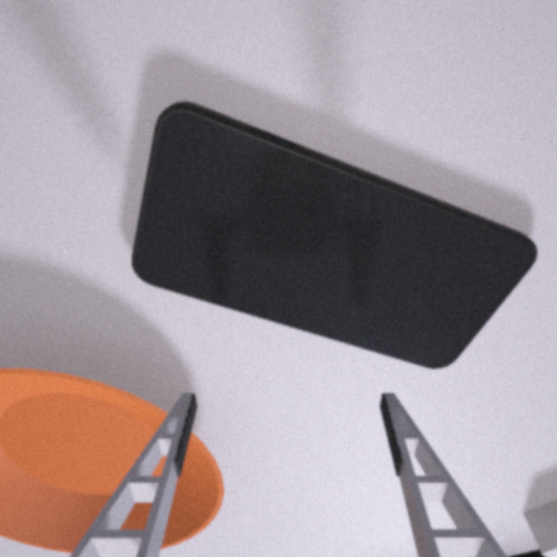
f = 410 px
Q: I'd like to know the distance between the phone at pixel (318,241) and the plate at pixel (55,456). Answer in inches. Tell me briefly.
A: It comes to 7.8 inches.
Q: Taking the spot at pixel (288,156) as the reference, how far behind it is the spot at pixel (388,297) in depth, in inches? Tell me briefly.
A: Close to 1.1 inches.
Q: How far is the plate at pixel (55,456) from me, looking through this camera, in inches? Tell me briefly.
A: Roughly 9.1 inches.
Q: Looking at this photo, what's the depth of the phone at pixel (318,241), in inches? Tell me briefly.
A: It's about 6.1 inches away.
